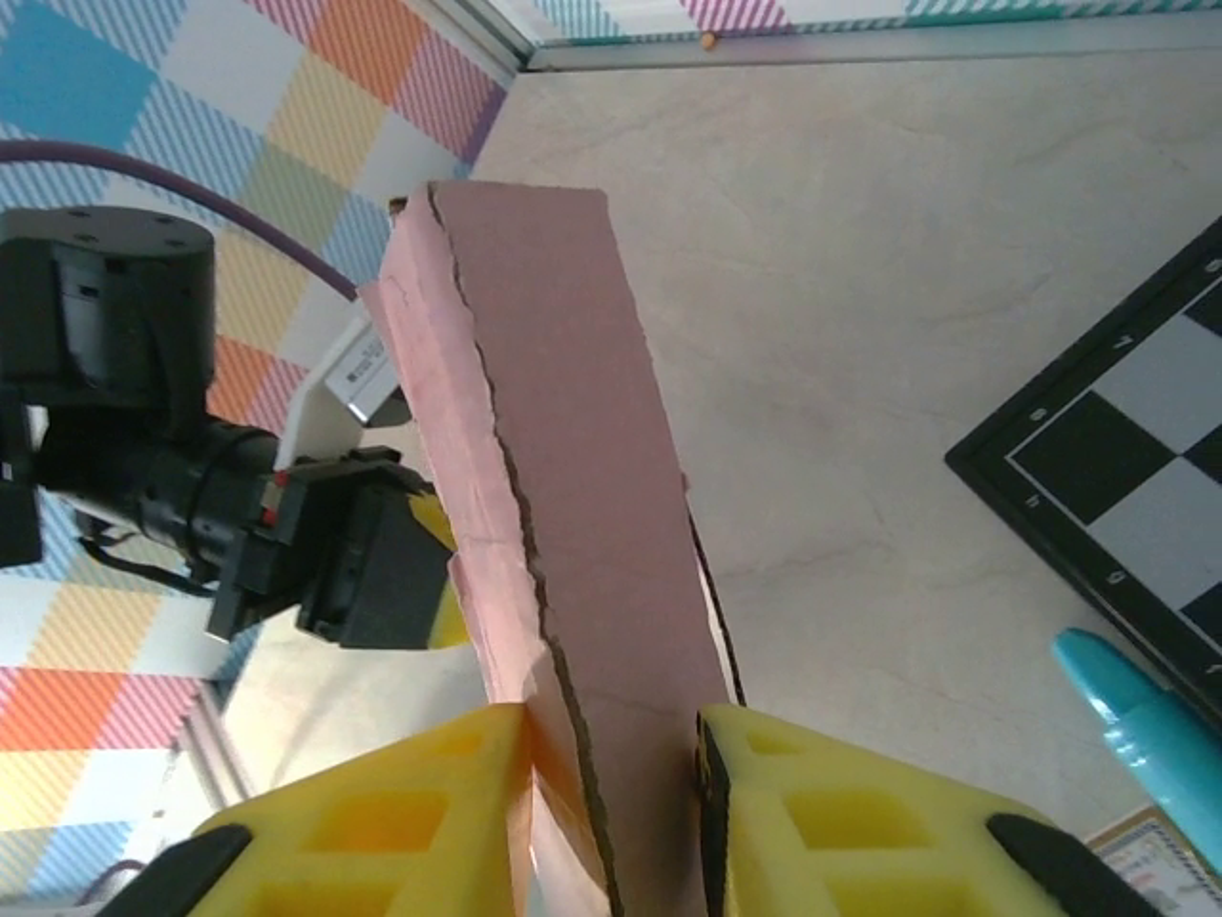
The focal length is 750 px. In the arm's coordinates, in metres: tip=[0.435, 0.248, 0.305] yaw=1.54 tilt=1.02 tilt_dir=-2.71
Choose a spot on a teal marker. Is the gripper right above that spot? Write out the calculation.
Teal marker: pixel (1169, 749)
Spot straight below the gripper: (614, 744)
Error right in the image ≈ 0.050 m
Error up in the image ≈ 0.005 m
Image right, in the arm's axes = (cos(yaw), sin(yaw)) = (cos(1.54), sin(1.54)) = (0.031, 1.000)
Image up, in the arm's axes = (-sin(yaw), cos(yaw)) = (-1.000, 0.031)
Move = error right × image right + error up × image up = 0.050 × (0.031, 1.000) + 0.005 × (-1.000, 0.031) = (-0.003, 0.050) m
Target = tip + move = (0.435, 0.248) + (-0.003, 0.050) = (0.432, 0.298) m
Distance to move = √((-0.003)² + 0.050²) = 0.050 m
Lined up (within 0.02 m)? 0.050 ≥ 0.02, so no
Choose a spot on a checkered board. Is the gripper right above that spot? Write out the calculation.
Checkered board: pixel (1100, 459)
Spot straight below the gripper: (614, 744)
Error right in the image ≈ 0.055 m
Error up in the image ≈ 0.108 m
Image right, in the arm's axes = (cos(yaw), sin(yaw)) = (cos(1.54), sin(1.54)) = (0.031, 1.000)
Image up, in the arm's axes = (-sin(yaw), cos(yaw)) = (-1.000, 0.031)
Move = error right × image right + error up × image up = 0.055 × (0.031, 1.000) + 0.108 × (-1.000, 0.031) = (-0.106, 0.058) m
Target = tip + move = (0.435, 0.248) + (-0.106, 0.058) = (0.329, 0.306) m
Distance to move = √((-0.106)² + 0.058²) = 0.121 m
Lined up (within 0.02 m)? 0.121 ≥ 0.02, so no
